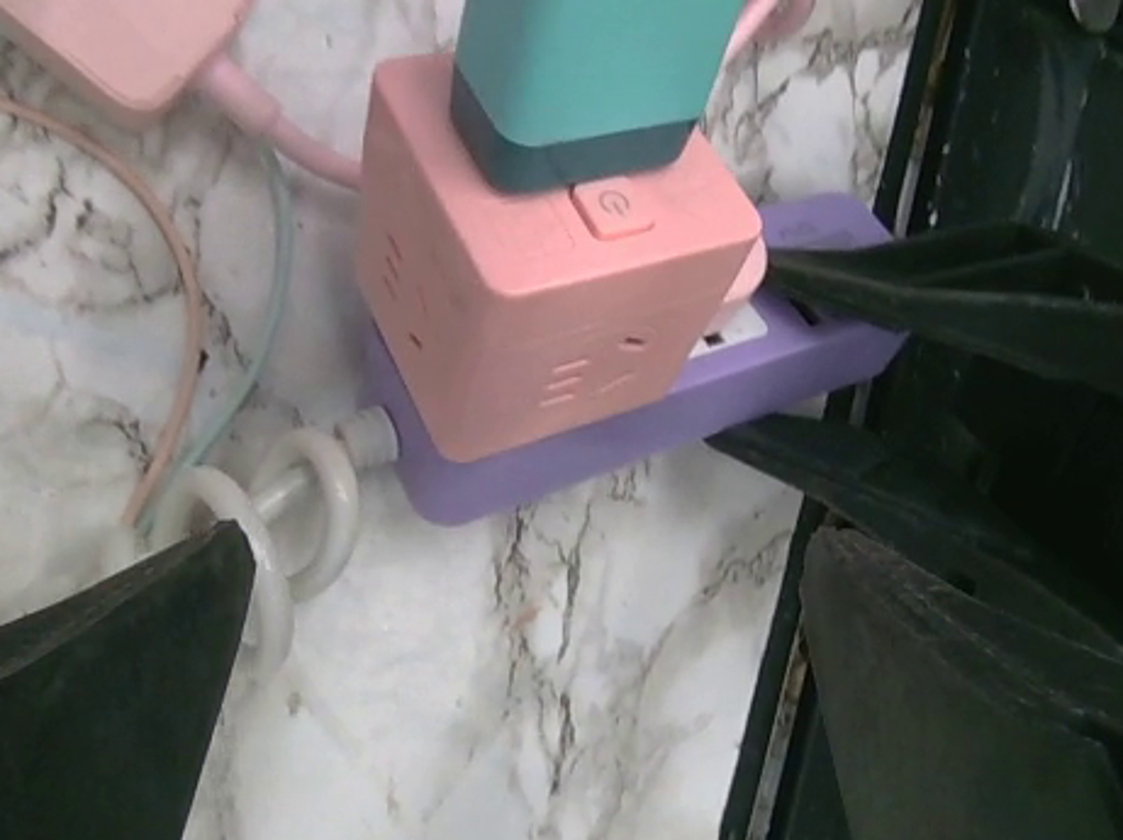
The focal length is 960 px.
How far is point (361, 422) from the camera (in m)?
0.219
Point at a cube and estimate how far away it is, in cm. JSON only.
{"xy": [539, 254], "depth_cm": 16.0}
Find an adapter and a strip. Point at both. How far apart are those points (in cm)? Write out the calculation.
Adapter: at (590, 8), depth ≈ 13.7 cm
Strip: at (590, 434), depth ≈ 22.7 cm
Difference in the image plane ≈ 6.1 cm
Depth difference = 22.7 − 13.7 = 9.0 cm
Straight-line distance = √(difference in the image plane² + depth difference²) = √(6.1² + 9.0²) = 10.9 cm
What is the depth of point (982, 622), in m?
0.103
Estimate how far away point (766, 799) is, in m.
0.326
